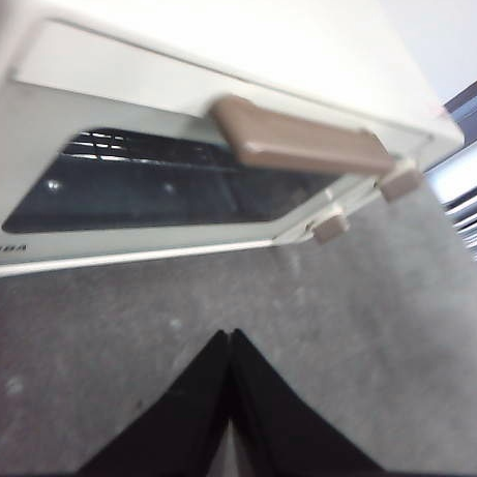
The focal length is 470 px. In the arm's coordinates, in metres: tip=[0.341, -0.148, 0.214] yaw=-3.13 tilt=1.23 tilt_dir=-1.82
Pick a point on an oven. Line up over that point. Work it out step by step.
Oven: at (172, 136)
Spot straight below the gripper: below the picture
Offset right in the picture ≈ -0.018 m
Offset up in the picture ≈ 0.104 m
Picture right, in the arm's axes = (cos(yaw), sin(yaw)) = (cos(-3.13), sin(-3.13)) = (-1.000, -0.012)
Picture up, in the arm's axes = (-sin(yaw), cos(yaw)) = (0.012, -1.000)
Move = offset right × picture right + offset up × picture up = -0.018 × (-1.000, -0.012) + 0.104 × (0.012, -1.000) = (0.019, -0.104) m
Target = tip + move = (0.341, -0.148) + (0.019, -0.104) = (0.360, -0.252) m
Distance to move = √(0.019² + (-0.104)²) = 0.106 m
Lined up to begin with (within 0.02 m)? 0.106 ≥ 0.02, so no
